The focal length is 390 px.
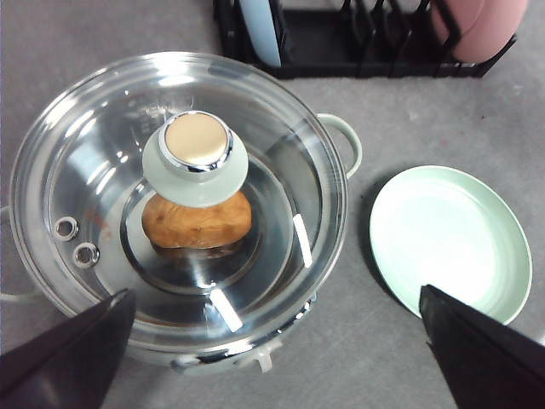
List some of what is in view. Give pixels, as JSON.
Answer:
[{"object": "glass lid", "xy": [102, 162]}]

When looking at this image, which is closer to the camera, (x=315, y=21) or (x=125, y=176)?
(x=125, y=176)

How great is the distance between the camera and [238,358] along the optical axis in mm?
273

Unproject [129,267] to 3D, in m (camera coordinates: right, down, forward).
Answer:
(-0.139, 0.058, 0.352)

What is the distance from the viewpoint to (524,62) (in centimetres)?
65.8

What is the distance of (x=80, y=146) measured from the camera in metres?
0.303

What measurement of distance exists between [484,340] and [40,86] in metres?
0.525

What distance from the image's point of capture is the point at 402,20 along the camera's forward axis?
53.2cm

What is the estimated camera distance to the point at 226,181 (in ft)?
0.860

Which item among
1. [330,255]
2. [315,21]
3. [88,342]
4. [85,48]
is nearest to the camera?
[88,342]

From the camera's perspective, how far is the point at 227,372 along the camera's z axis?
374 mm

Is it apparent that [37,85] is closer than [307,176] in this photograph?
No

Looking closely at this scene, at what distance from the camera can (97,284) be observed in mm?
276

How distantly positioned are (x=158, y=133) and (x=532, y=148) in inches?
21.81

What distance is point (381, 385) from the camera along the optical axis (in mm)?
398

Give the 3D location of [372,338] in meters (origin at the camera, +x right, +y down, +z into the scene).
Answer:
(0.095, 0.144, 0.415)

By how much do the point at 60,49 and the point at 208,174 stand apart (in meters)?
0.374

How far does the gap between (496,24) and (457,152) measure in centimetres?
16.5
